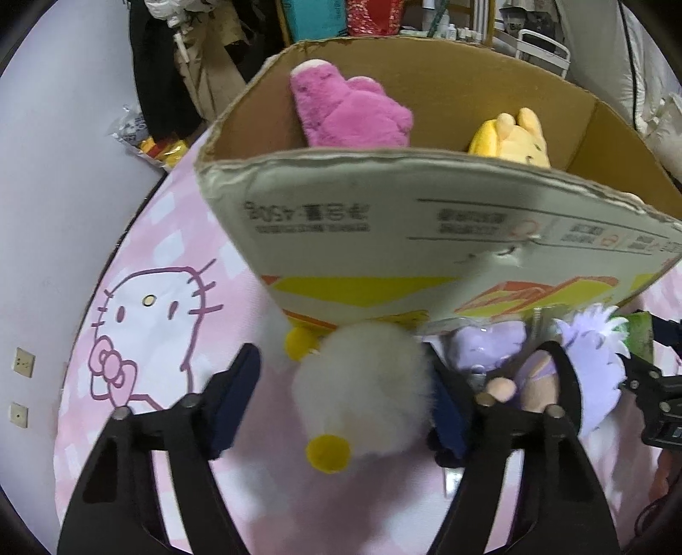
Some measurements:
Operator: If I'm looking through this camera, how far away is the cardboard box located at (426, 239)? In m, please. Write 'skip' for anything that's not in the picture.
Robot: 0.056 m
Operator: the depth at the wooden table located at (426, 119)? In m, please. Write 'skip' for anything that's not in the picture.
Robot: skip
Operator: is the spot at (449, 429) more distant from the lens than the yellow plush located at (512, 137)
Write 'skip' for anything that's not in the picture.
Robot: nope
Operator: Estimate the distance from the camera to the pink plush. In m, please. Write 'skip' for anything that's not in the picture.
Robot: 0.103 m
Operator: How far away from the viewer does the spot at (453, 480) sit? In m, please.
Robot: 0.098 m
